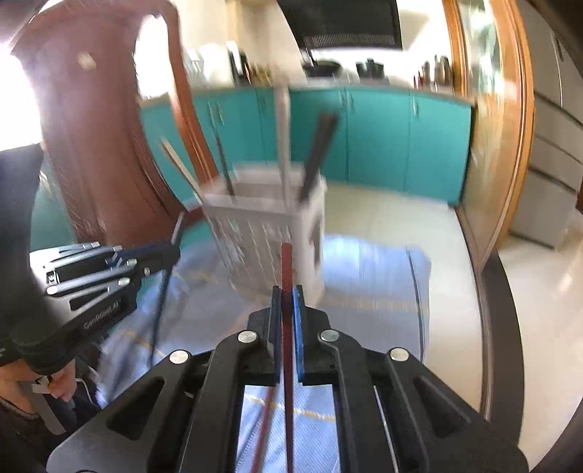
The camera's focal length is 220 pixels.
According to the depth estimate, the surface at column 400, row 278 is 30.3 cm from the camera.
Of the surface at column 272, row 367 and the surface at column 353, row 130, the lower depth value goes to the surface at column 272, row 367.
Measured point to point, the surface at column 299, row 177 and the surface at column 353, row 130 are 130.3 cm apart.
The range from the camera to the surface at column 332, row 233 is 118.0 cm.
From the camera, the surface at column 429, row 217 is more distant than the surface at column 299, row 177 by 96.9 cm.
